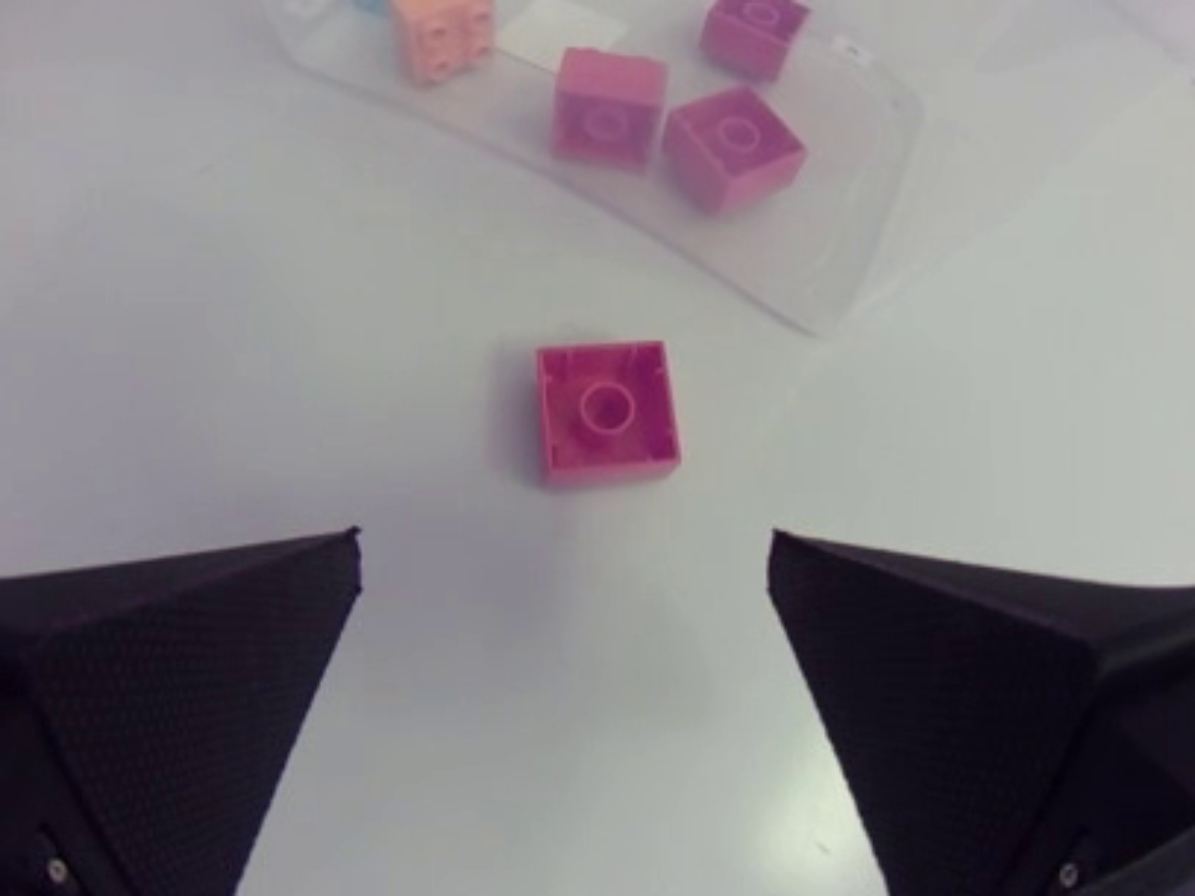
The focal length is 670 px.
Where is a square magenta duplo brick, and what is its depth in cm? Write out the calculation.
Location: (609, 412)
Opposite edges: (542, 417), (674, 408)
Span in the image = sqrt((674 - 542)^2 + (417 - 408)^2) = 132 px
Physical span ≈ 3.3 cm
Distance from the camera = focal length * physical span / span in the image = 670 * 3.3 / 132 = 16.8 cm
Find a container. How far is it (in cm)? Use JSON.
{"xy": [1020, 1], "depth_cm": 28.3}
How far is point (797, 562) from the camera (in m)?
0.095
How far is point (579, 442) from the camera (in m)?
0.165
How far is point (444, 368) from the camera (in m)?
0.183
